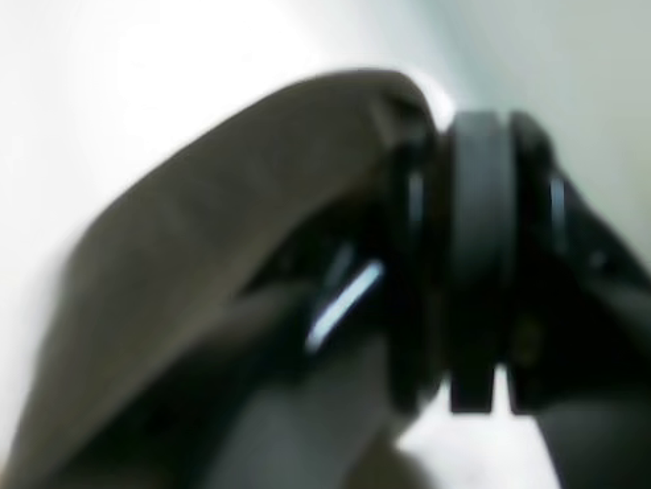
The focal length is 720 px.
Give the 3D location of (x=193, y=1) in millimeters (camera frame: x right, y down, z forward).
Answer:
(-74, -141, 428)

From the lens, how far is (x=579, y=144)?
0.623 metres

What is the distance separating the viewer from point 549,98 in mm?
597

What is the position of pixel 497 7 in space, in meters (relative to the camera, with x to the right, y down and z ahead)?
(0.139, -0.192, 0.555)

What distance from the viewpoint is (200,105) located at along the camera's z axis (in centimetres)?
42.2

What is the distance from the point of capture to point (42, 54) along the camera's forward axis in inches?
14.26

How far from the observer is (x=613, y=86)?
56.2 cm

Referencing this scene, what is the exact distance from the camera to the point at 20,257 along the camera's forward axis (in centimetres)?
34.5

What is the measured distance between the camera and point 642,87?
551 millimetres

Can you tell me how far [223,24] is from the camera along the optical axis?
0.443 m

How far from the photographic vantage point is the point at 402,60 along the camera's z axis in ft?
1.882
